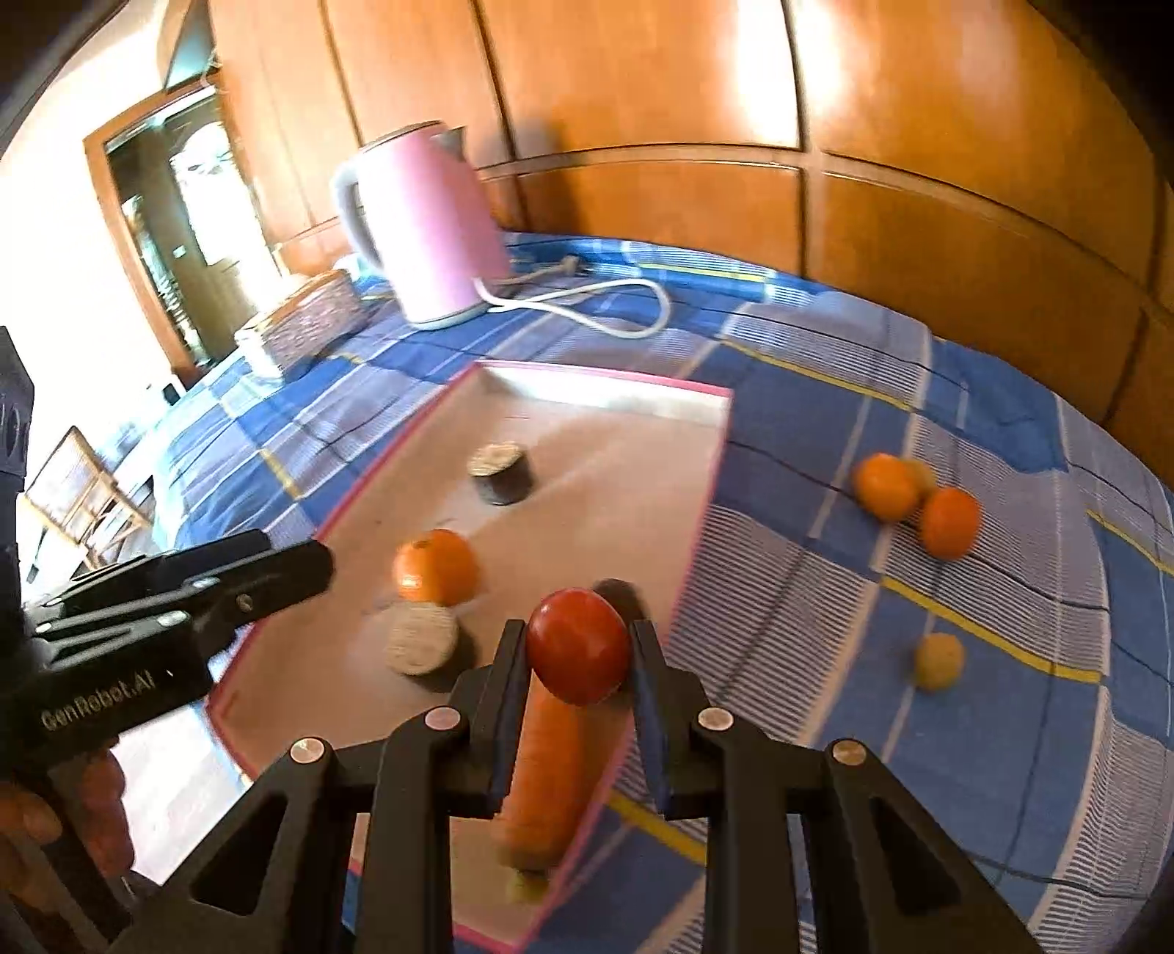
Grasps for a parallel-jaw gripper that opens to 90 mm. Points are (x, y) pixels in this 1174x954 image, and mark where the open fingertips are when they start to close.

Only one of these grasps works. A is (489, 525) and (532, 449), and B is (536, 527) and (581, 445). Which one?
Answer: A

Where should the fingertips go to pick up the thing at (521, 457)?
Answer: [[472, 524], [528, 446]]

